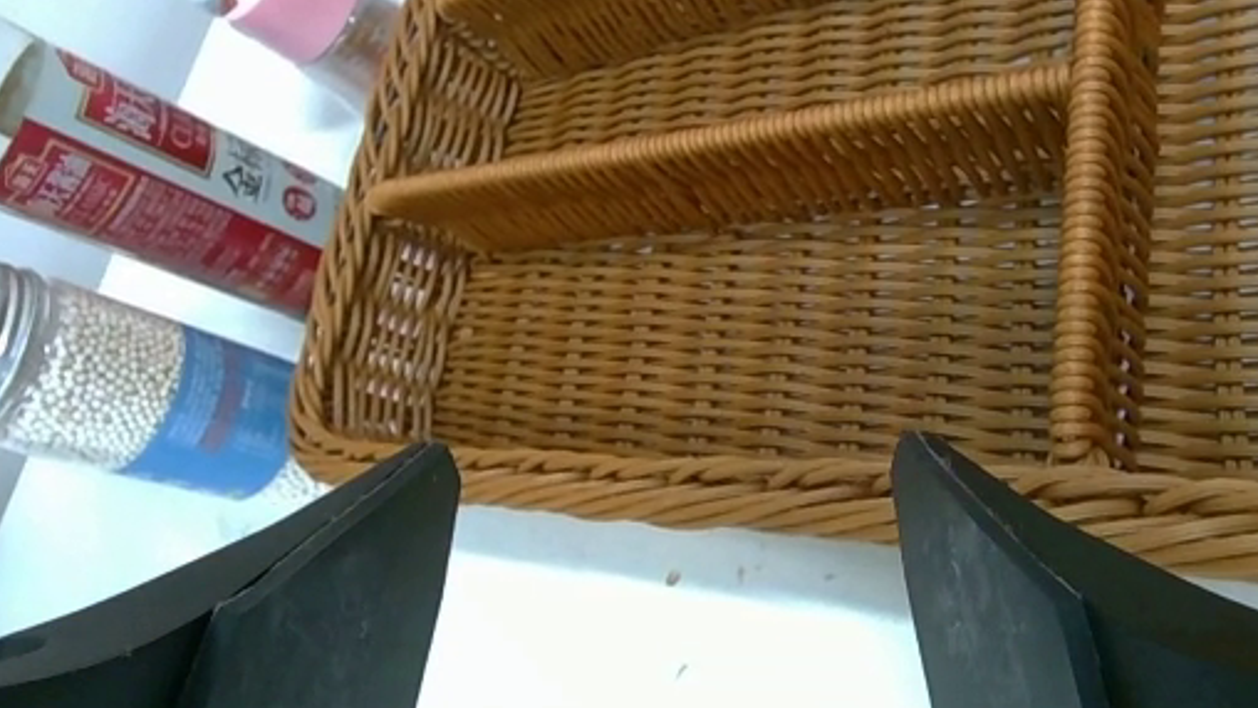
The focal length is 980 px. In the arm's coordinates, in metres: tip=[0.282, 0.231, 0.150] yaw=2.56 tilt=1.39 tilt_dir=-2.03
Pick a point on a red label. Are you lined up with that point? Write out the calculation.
Red label: at (60, 181)
Going straight down, the gripper lands at: (869, 548)
Gap right in the picture ≈ -0.261 m
Gap up in the picture ≈ 0.157 m
Picture right, in the arm's axes = (cos(yaw), sin(yaw)) = (cos(2.56), sin(2.56)) = (-0.836, 0.549)
Picture up, in the arm's axes = (-sin(yaw), cos(yaw)) = (-0.549, -0.836)
Move = gap right × picture right + gap up × picture up = -0.261 × (-0.836, 0.549) + 0.157 × (-0.549, -0.836) = (0.132, -0.275) m
Goal = tip + move = (0.282, 0.231) + (0.132, -0.275) = (0.414, -0.044) m
Distance to move = √(0.132² + (-0.275)²) = 0.305 m
Lined up (within 0.02 m)? 0.305 ≥ 0.02, so no
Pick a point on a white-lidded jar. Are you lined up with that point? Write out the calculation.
White-lidded jar: at (33, 362)
Going straight down, the gripper lands at: (869, 548)
Gap right in the picture ≈ -0.248 m
Gap up in the picture ≈ 0.084 m
Picture right, in the arm's axes = (cos(yaw), sin(yaw)) = (cos(2.56), sin(2.56)) = (-0.836, 0.549)
Picture up, in the arm's axes = (-sin(yaw), cos(yaw)) = (-0.549, -0.836)
Move = gap right × picture right + gap up × picture up = -0.248 × (-0.836, 0.549) + 0.084 × (-0.549, -0.836) = (0.161, -0.206) m
Goal = tip + move = (0.282, 0.231) + (0.161, -0.206) = (0.443, 0.025) m
Distance to move = √(0.161² + (-0.206)²) = 0.261 m
Lined up (within 0.02 m)? 0.261 ≥ 0.02, so no
